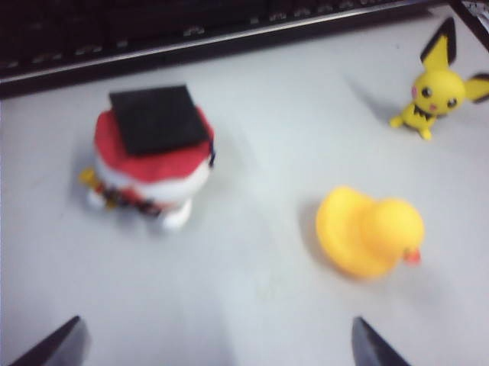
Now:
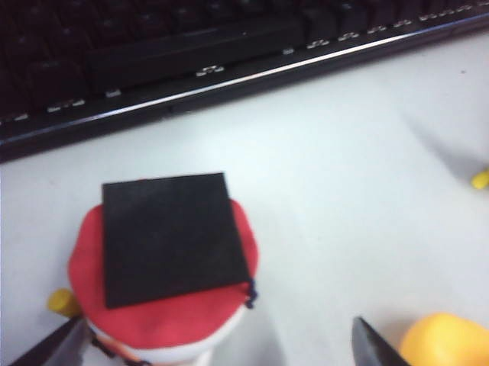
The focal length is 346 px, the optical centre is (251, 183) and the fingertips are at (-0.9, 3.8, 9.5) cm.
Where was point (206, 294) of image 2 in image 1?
[185, 152]
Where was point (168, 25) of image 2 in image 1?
out of view
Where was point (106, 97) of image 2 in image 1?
[117, 46]
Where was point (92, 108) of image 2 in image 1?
[107, 53]
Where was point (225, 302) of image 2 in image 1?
[196, 157]
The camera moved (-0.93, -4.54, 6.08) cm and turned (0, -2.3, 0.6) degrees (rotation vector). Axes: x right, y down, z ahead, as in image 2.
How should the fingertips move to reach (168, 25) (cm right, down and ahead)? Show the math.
Same point in image 1: out of view, so can't triangulate
Estimated depth ≈ 17.7 cm
Right of the camera = (x - centre x) · depth / focal length = (168 - 251) · 17.7 / 346 = -4.2 cm
Down from the camera = (y - centre y) · depth / focal length = (25 - 183) · 17.7 / 346 = -8.1 cm
Offset = (right, down, depth) - fingertips = (-4.2, -8.1, 17.7) - (-0.9, 3.8, 9.5) = (-3.3, -11.9, 8.2) cm
Between the fingers? no
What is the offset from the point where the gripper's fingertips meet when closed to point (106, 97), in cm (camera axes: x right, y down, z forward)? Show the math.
Same point in image 1: (117, 46)
Lens distortion: small
With the camera's turn undone = (117, 46) rotated by (0, 2.3, -0.6) degrees = (131, 49)
Parallax in y = 49 - 97 = -48 px
Pixels from centre = 49 - 183 = -134 px
Depth = (focal length · move down - pixels from centre · move ahead) / parallax = (346 · (-4.54) - (-134) · 6.08) / (-48) = (-1570.84 - (-814.72)) / (-48) = -756.12 / (-48) = 15.8 cm
Right of the camera = (x - centre x) · depth / focal length = (106 - 251) · 15.8 / 346 = -6.6 cm
Down from the camera = (y - centre y) · depth / focal length = (97 - 183) · 15.8 / 346 = -3.9 cm
Offset = (right, down, depth) - fingertips = (-6.6, -3.9, 15.8) - (-0.9, 3.8, 9.5) = (-5.7, -7.7, 6.3) cm
Between the fingers? no
